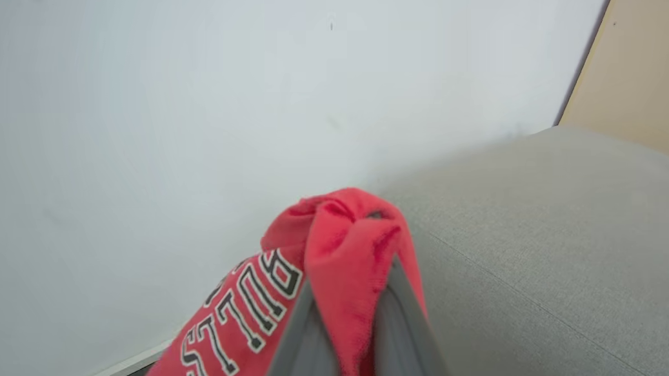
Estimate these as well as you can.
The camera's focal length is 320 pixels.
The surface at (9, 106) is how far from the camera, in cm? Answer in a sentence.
The estimated depth of the surface at (9, 106) from the camera is 32.3 centimeters.
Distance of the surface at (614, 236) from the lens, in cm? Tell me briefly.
The surface at (614, 236) sits 48.4 centimeters from the camera.
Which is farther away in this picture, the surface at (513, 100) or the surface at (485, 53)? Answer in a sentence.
In this photo, of the surface at (513, 100) and the surface at (485, 53), the more distant one is the surface at (513, 100).
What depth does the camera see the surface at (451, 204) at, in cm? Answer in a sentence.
The distance from the camera to the surface at (451, 204) is 56.1 centimeters.
